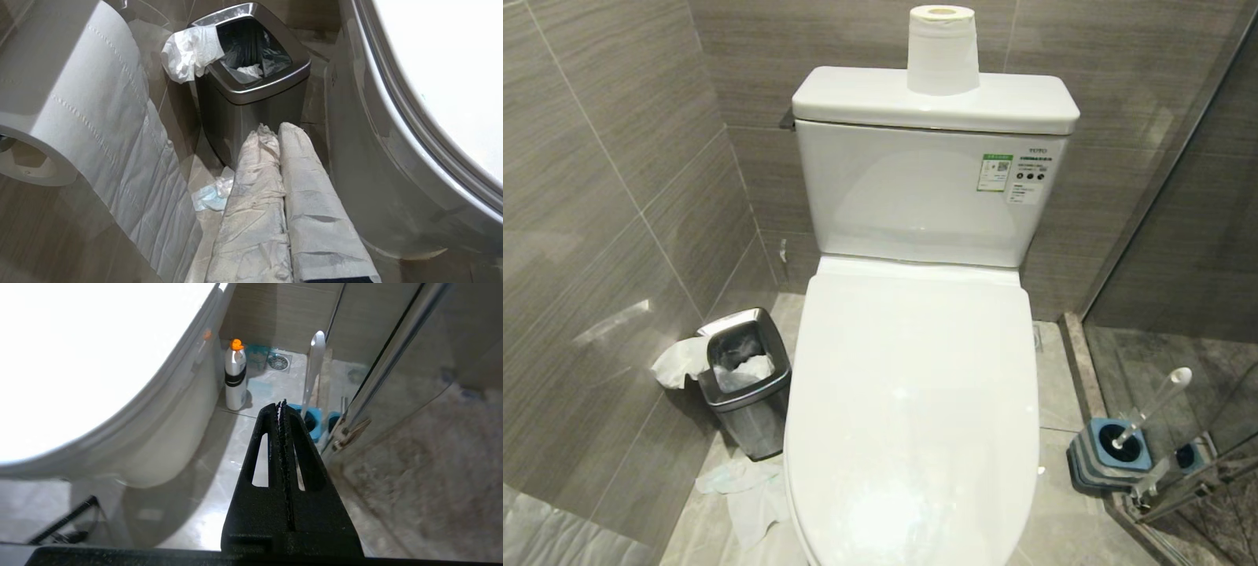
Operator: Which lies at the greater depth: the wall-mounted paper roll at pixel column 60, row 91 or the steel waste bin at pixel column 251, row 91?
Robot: The steel waste bin.
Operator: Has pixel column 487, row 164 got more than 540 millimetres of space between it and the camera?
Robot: No.
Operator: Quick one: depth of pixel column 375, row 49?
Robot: 472 millimetres.
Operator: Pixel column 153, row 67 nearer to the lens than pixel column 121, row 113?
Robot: No.
